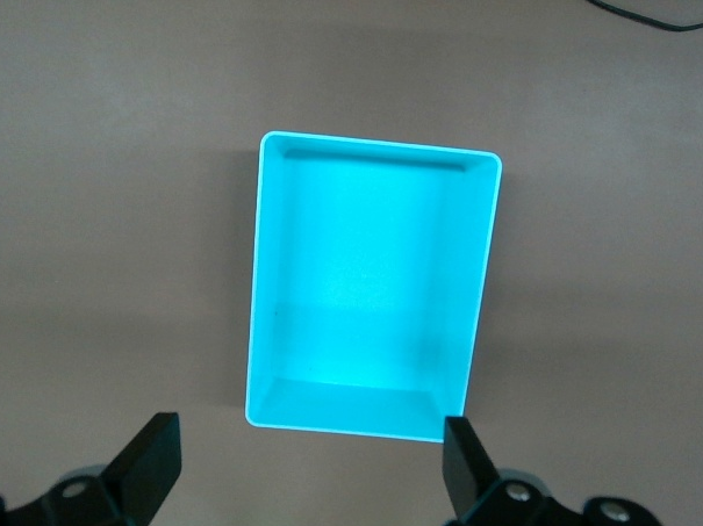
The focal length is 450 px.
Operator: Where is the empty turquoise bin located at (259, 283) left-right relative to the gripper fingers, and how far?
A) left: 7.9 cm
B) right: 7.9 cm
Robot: A) left: 7.9 cm
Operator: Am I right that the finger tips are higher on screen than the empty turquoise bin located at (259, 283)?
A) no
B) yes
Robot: A) no
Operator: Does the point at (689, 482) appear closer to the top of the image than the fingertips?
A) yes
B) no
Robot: B) no
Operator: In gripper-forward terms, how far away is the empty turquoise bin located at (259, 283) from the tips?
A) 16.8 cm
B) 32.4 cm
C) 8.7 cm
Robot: B) 32.4 cm
